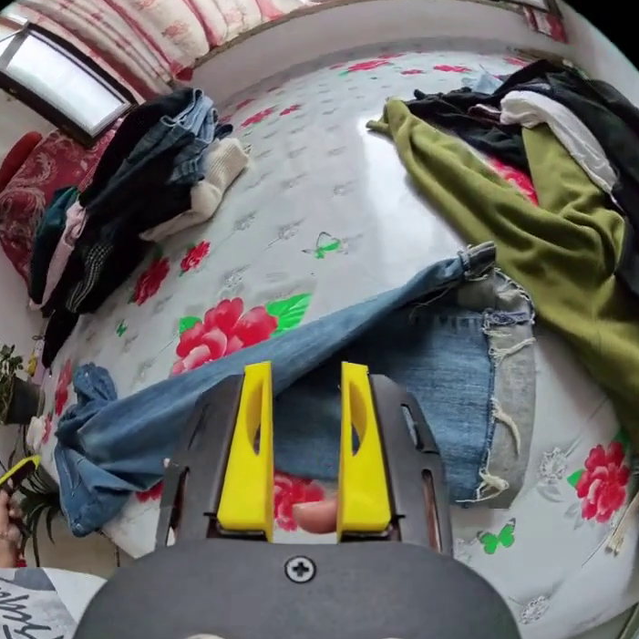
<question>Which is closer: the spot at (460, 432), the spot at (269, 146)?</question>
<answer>the spot at (460, 432)</answer>
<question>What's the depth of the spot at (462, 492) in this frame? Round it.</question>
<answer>6 inches</answer>
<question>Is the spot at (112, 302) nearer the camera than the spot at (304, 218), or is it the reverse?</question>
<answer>the spot at (304, 218)</answer>
